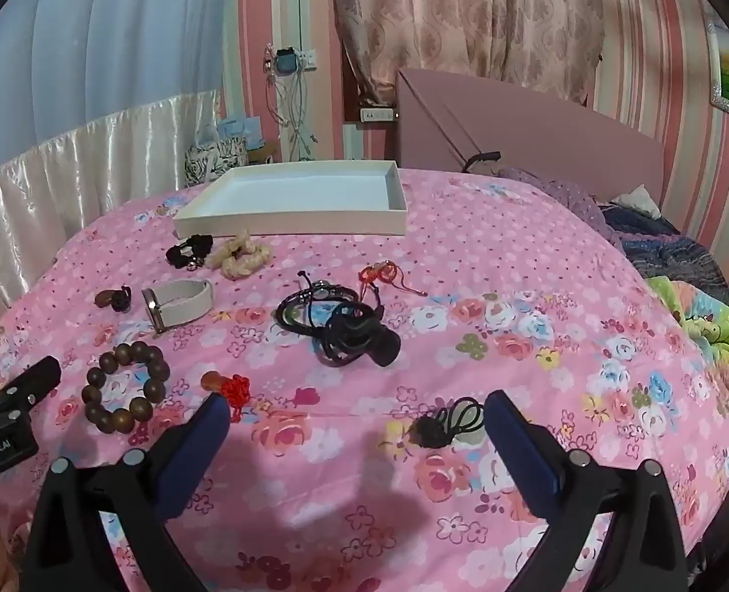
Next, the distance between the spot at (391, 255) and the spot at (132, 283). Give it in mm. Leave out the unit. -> 327
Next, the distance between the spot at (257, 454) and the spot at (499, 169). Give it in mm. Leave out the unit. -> 1298
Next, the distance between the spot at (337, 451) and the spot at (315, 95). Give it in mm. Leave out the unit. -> 1378
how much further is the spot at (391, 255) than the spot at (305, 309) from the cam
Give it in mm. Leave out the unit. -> 74
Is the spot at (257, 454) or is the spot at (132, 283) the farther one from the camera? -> spot at (132, 283)
